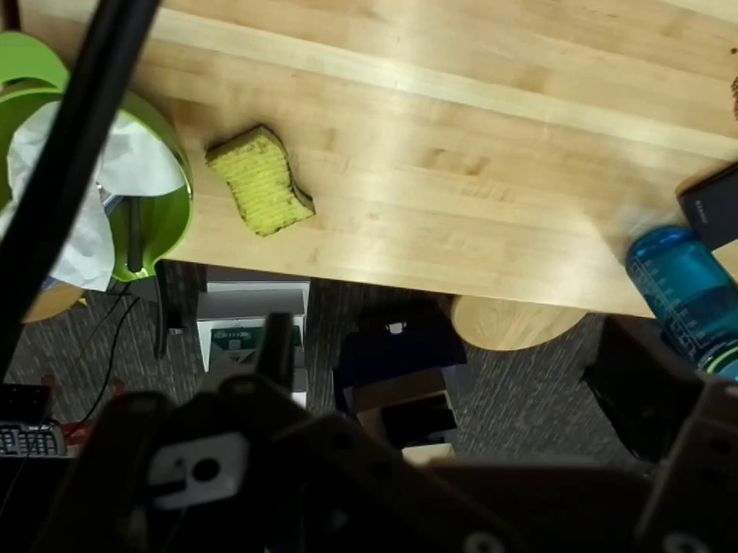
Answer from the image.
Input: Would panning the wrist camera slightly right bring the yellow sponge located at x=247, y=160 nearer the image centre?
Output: no
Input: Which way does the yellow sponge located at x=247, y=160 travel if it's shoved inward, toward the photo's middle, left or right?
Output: right
